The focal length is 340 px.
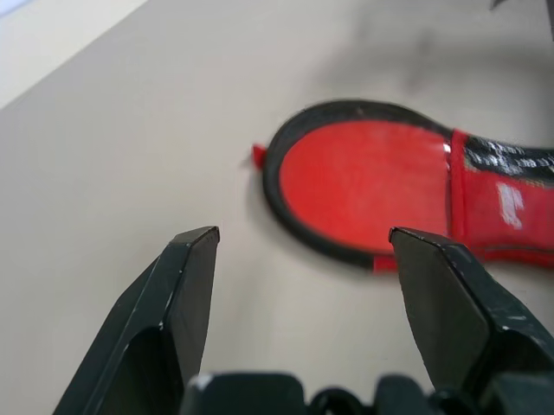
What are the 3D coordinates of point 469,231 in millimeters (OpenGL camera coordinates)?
(129, -15, -227)

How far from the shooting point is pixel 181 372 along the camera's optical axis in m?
0.064

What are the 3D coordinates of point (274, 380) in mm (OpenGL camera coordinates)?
(0, -28, -56)

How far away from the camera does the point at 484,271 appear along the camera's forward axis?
69mm

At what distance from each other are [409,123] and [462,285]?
252 millimetres

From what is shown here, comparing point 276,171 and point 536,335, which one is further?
point 276,171

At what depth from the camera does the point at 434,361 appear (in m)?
0.075

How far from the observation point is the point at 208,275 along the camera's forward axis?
8.7cm

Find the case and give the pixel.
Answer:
(373, 185)

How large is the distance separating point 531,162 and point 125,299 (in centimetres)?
30.4

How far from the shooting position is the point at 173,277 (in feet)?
0.222

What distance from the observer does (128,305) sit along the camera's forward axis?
0.063 m

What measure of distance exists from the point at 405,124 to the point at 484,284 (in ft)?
0.818

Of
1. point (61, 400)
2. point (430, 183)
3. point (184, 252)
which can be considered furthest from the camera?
point (430, 183)

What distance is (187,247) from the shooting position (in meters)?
0.076

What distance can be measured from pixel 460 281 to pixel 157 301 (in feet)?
0.192

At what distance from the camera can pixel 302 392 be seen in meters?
0.054
